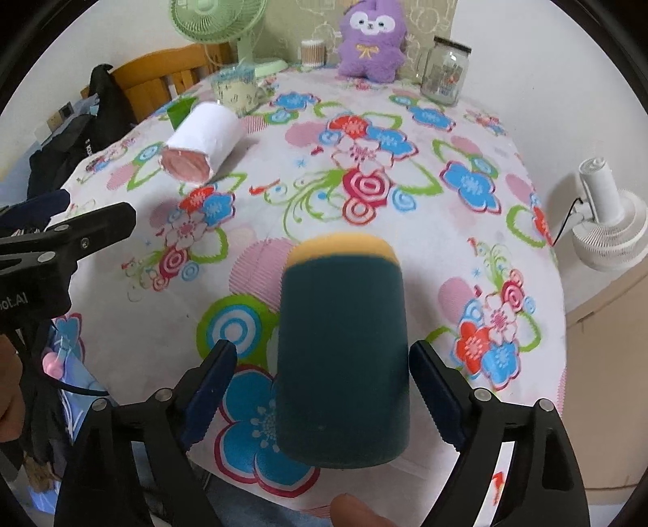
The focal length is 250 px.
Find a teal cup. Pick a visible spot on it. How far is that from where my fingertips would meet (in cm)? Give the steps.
Where the fingertips would meet: pixel (324, 345), depth ≈ 12.9 cm
Teal cup: pixel (344, 357), depth ≈ 9.3 cm
Ahead = object depth − fingertip depth = 9.3 − 12.9 = -3.6 cm
Right of the fingertips ≈ 0.7 cm
Down from the fingertips ≈ -0.5 cm
Straight-line distance = √(ahead² + right² + down²) = √((-3.6)² + 0.7² + (-0.5)²) = 3.7 cm
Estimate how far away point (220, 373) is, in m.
0.09
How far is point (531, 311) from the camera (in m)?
0.16
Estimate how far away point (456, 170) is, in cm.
24.7
